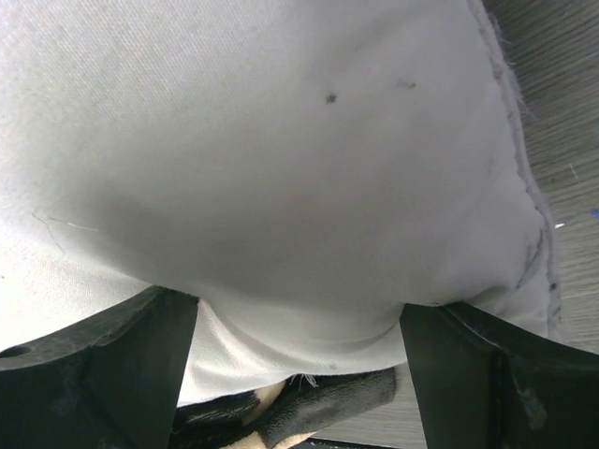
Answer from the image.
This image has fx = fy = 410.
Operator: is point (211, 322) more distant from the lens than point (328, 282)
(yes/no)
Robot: Yes.
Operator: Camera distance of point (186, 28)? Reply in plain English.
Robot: 0.089 metres from the camera.
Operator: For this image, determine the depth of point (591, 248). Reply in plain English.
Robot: 0.185 metres, roughly.
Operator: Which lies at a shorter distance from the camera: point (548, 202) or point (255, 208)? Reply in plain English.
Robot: The closer one is point (255, 208).
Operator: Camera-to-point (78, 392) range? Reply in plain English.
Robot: Estimated at 0.069 metres.
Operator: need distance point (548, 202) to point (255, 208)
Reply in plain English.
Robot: 0.151 metres
